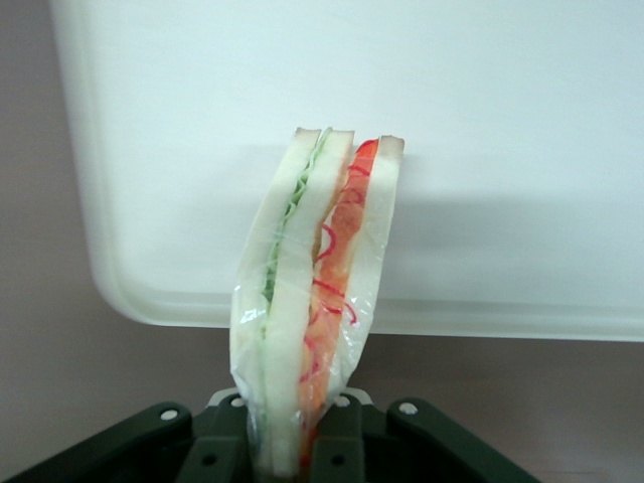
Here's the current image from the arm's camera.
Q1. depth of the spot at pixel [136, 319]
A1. 24.7 cm

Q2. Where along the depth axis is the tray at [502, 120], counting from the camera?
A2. 20.7 cm

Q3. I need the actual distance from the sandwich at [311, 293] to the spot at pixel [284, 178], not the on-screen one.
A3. 4.6 cm

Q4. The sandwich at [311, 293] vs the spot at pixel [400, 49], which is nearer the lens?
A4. the sandwich at [311, 293]

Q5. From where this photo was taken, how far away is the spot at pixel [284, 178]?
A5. 14.0 cm

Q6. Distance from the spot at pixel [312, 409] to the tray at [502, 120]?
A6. 18.0 cm

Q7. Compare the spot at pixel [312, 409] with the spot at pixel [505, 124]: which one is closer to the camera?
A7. the spot at pixel [312, 409]

